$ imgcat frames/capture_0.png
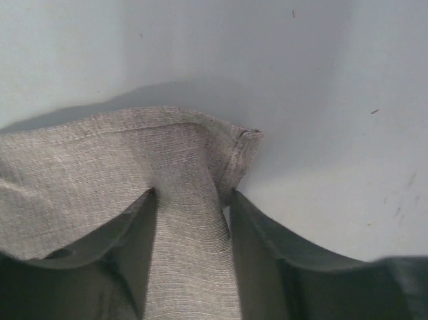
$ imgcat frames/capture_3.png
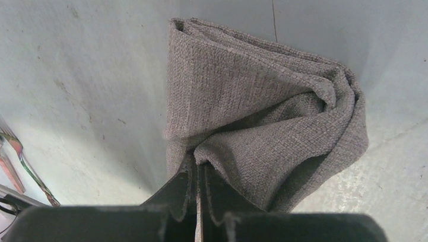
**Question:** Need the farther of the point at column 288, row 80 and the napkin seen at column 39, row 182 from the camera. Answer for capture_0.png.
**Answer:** napkin seen at column 39, row 182

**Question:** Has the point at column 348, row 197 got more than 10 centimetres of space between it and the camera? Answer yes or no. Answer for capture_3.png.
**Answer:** Yes.

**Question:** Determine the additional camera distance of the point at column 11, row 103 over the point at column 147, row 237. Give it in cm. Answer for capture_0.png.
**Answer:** 2.5

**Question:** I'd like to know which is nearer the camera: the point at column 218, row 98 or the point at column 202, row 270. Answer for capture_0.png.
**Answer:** point at column 218, row 98

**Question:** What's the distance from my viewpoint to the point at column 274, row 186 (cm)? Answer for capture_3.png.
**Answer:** 12.1

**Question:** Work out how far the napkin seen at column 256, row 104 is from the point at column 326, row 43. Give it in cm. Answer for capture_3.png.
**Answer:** 3.7

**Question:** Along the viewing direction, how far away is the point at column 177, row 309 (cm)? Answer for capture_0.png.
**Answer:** 17.3

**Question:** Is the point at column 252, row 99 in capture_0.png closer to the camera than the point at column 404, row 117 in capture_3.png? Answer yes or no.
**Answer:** No.

